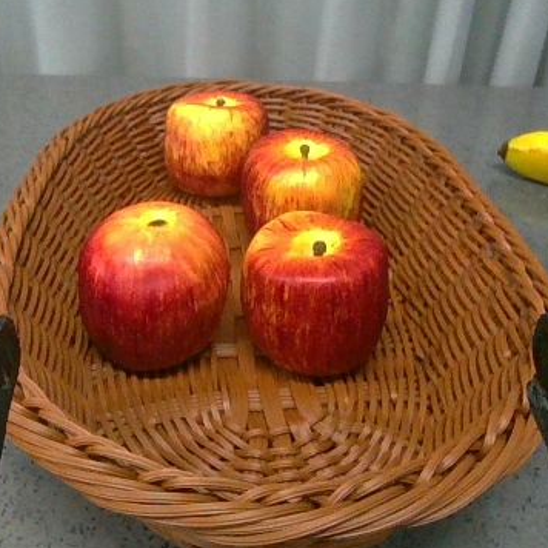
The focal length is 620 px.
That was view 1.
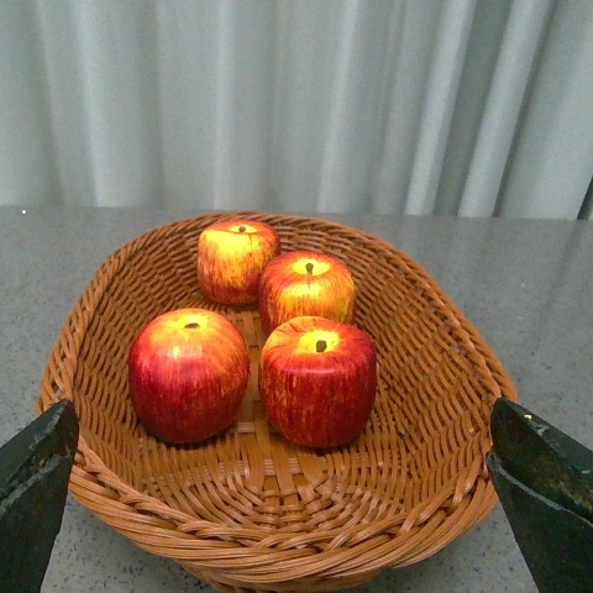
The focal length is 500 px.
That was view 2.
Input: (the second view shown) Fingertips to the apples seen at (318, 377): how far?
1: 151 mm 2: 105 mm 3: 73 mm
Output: 1
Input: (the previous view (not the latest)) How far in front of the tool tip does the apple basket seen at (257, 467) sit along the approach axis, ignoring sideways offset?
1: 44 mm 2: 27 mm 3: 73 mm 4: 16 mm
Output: 3
